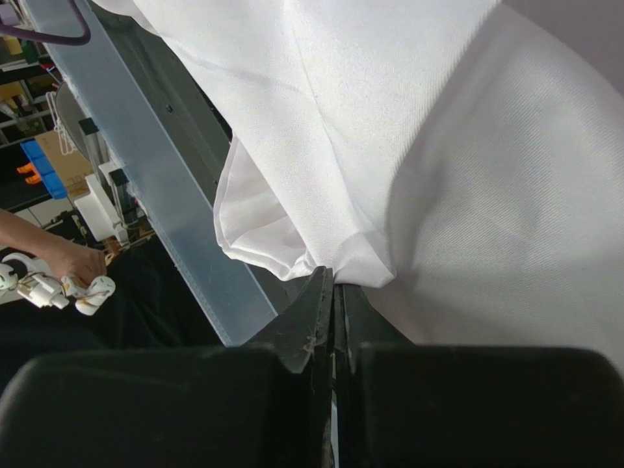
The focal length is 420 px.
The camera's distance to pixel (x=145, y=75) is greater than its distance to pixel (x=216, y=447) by 35.8 cm.
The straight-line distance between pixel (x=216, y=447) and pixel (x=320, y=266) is 12.0 cm.
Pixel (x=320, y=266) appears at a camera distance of 15.0 cm.
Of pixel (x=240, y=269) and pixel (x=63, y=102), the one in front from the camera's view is pixel (x=240, y=269).
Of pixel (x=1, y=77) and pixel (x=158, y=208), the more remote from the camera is pixel (x=1, y=77).
